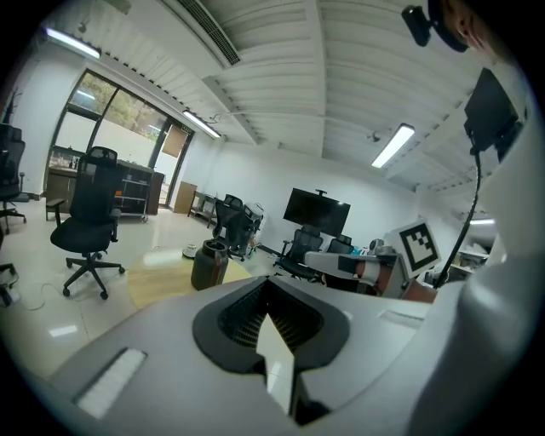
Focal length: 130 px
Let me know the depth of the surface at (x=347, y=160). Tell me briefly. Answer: Maybe 273 cm.
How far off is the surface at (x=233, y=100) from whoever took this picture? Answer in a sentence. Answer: Its depth is about 201 cm.
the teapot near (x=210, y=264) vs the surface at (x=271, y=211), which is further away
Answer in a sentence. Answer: I'd go with the surface at (x=271, y=211).
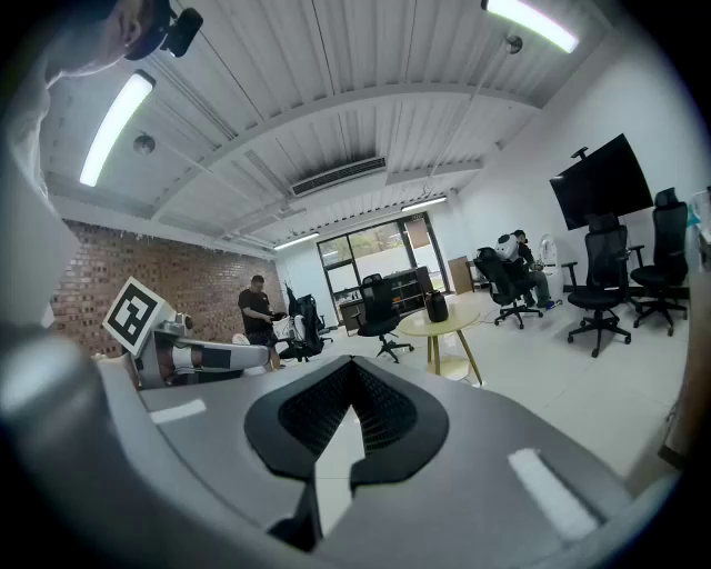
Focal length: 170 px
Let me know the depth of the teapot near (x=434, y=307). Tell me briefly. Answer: Maybe 102 cm.
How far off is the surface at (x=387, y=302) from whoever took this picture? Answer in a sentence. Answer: Its depth is about 238 cm.
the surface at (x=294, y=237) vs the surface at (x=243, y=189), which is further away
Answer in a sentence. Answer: I'd go with the surface at (x=294, y=237).
